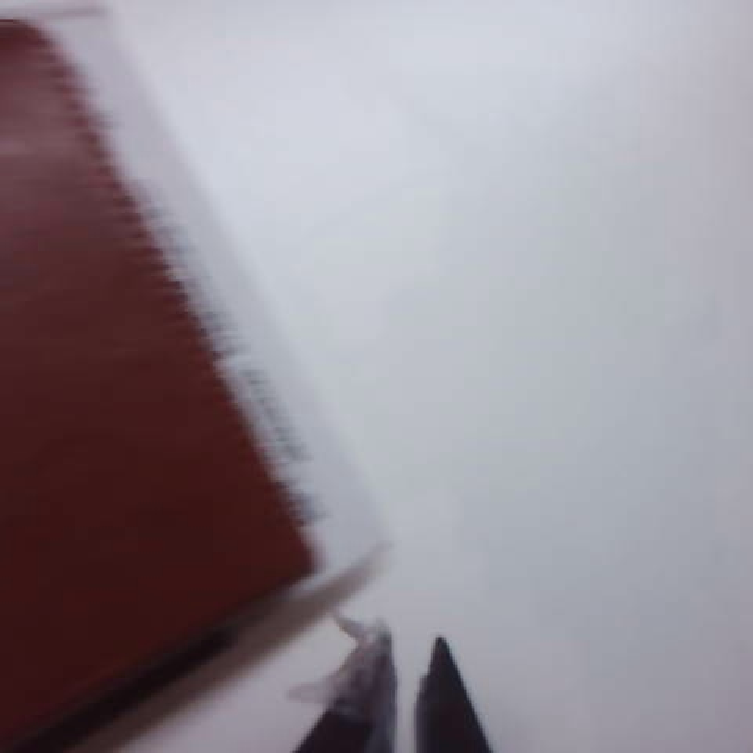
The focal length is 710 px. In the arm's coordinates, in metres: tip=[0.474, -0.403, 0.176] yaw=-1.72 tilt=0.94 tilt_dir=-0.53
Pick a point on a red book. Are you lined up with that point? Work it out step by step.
Red book: pixel (105, 378)
Where the gripper would land if lowered vertically: (233, 643)
Gap right in the image ~ -0.044 m
Gap up in the image ~ 0.054 m
Image right, in the arm's axes = (cos(yaw), sin(yaw)) = (cos(-1.72), sin(-1.72)) = (-0.149, -0.989)
Image up, in the arm's axes = (-sin(yaw), cos(yaw)) = (0.989, -0.149)
Move = gap right * image right + gap up * image up = -0.044 * (-0.149, -0.989) + 0.054 * (0.989, -0.149) = (0.060, 0.035) m
Goal = tip + move = (0.474, -0.403) + (0.060, 0.035) = (0.534, -0.368) m
Length of the move = sqrt(0.060**2 + 0.035**2) = 0.069 m
Lined up (within 0.02 m)? 0.069 >= 0.02, so no
